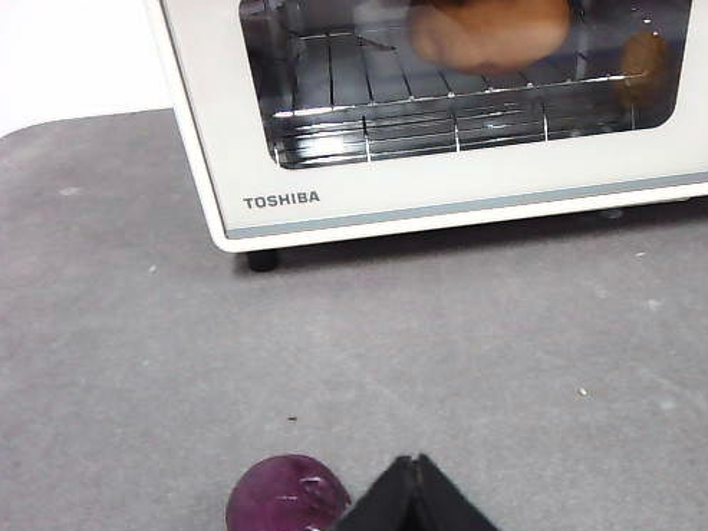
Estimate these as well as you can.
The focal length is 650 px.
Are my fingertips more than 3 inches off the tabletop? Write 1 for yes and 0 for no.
1.
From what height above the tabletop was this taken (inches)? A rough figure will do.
8
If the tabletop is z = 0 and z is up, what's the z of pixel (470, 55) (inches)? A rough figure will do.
5
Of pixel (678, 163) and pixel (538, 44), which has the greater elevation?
pixel (538, 44)
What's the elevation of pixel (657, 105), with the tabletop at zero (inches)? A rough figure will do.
3
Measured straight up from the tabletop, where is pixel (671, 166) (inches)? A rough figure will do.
2
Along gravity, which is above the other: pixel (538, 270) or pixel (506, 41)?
pixel (506, 41)
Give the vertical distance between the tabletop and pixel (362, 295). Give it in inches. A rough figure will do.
0
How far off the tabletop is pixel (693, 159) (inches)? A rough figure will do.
2
